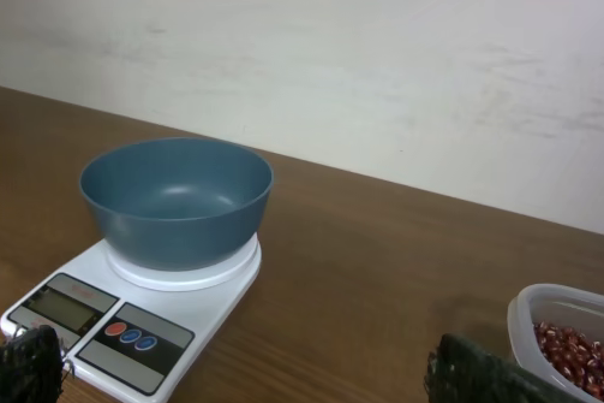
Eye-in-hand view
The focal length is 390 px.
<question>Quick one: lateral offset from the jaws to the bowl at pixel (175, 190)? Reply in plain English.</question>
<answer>8 cm left to line up with the bowl at pixel (175, 190).</answer>
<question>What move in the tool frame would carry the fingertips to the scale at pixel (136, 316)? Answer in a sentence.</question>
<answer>Using the gripper's own axes, the move from the fingertips to the scale at pixel (136, 316) is 9 cm left, 13 cm down and 17 cm forward.</answer>
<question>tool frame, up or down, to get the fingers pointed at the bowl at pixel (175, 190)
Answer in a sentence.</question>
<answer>For pointing at the bowl at pixel (175, 190), the required vertical shift in the gripper's frame is down.</answer>
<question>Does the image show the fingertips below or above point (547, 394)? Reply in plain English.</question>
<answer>The fingertips appear above point (547, 394) in the image.</answer>
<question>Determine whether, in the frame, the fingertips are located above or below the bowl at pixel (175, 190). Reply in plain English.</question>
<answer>In the frame, the fingertips are below the bowl at pixel (175, 190).</answer>
